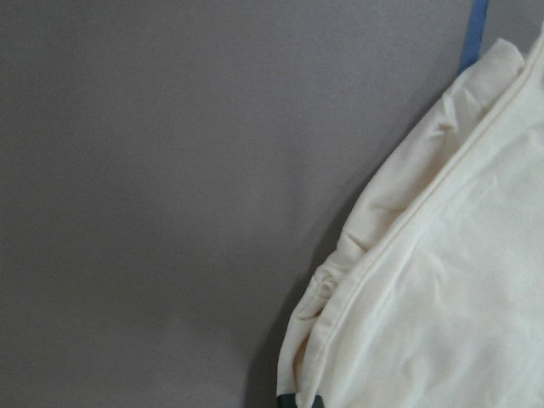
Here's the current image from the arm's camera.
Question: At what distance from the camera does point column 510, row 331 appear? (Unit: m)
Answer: around 0.184 metres

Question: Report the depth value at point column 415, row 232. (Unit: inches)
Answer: around 6.5 inches

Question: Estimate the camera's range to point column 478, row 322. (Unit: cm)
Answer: around 18.0 centimetres

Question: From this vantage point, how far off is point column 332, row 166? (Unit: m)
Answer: around 0.176 metres

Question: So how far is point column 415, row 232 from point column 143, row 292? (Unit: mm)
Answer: around 114 millimetres

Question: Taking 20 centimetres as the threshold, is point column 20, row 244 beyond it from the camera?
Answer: no

